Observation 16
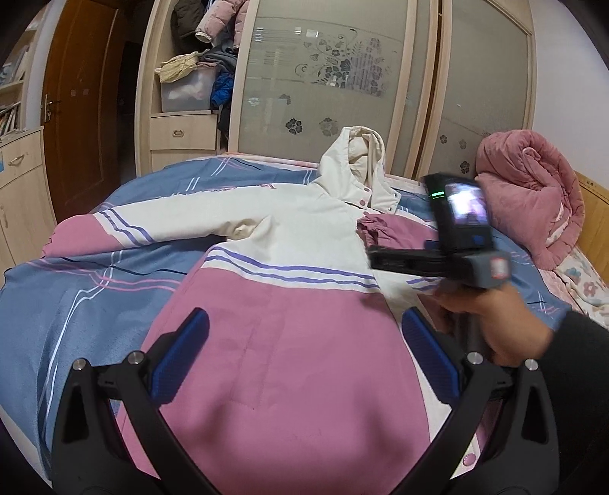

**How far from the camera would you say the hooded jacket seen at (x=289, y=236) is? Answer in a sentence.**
The depth of the hooded jacket seen at (x=289, y=236) is 0.365 metres.

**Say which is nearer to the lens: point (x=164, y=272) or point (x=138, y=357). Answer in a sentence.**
In the comparison between point (x=164, y=272) and point (x=138, y=357), the closer to the camera is point (x=138, y=357).

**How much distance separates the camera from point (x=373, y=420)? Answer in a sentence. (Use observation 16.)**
The estimated depth of point (x=373, y=420) from the camera is 0.141 metres.

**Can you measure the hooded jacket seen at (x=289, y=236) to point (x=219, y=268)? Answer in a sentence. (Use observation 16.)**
The segment joining the hooded jacket seen at (x=289, y=236) and point (x=219, y=268) has a length of 0.130 metres.

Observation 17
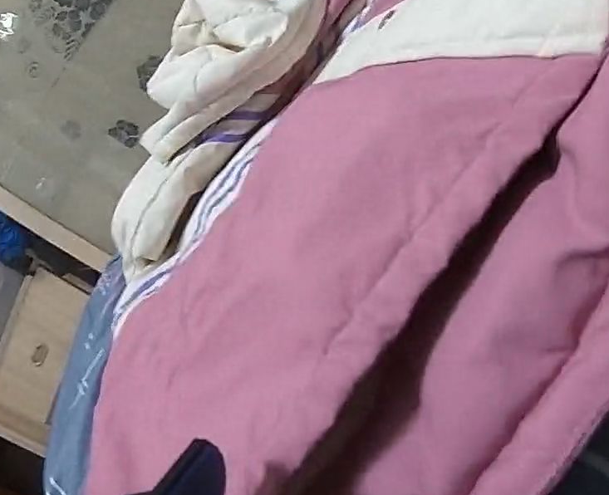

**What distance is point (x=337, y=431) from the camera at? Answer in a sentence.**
The distance from the camera to point (x=337, y=431) is 0.129 metres.

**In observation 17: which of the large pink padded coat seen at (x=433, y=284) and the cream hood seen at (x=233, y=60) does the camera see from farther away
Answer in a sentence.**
Measured from the camera, the farther of the large pink padded coat seen at (x=433, y=284) and the cream hood seen at (x=233, y=60) is the cream hood.

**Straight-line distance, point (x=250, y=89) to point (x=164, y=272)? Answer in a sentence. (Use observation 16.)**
The actual distance between point (x=250, y=89) and point (x=164, y=272) is close to 0.997 metres.

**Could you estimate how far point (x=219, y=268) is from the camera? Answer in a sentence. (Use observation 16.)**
Along the camera's viewing axis, point (x=219, y=268) is 0.270 metres out.

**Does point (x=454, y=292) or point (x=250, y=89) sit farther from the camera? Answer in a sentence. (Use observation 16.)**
Depth comparison of point (x=454, y=292) and point (x=250, y=89): the farther is point (x=250, y=89).

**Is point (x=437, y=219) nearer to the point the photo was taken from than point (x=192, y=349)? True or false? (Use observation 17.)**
True.

